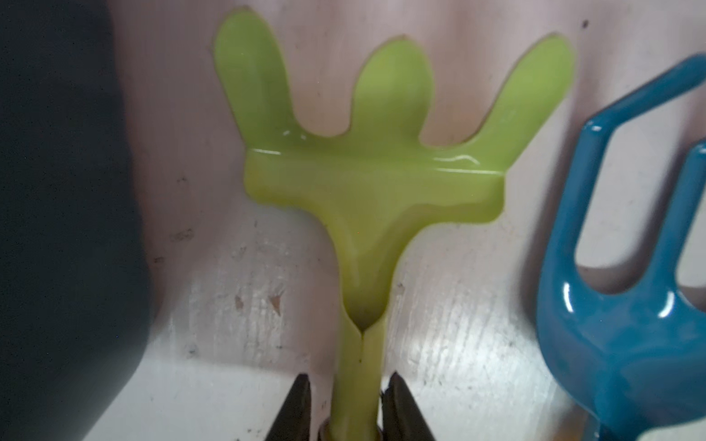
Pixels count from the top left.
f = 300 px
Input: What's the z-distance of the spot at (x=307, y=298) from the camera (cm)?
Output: 9.9 centimeters from the camera.
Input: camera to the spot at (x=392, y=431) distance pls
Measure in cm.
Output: Looks like 7.8 centimeters.
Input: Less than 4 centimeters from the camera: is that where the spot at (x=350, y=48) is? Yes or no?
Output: No
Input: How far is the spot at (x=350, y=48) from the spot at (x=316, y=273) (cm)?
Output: They're about 6.2 centimeters apart.
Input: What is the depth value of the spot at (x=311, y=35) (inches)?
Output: It's about 3.2 inches away.
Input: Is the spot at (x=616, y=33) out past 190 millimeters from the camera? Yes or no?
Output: No
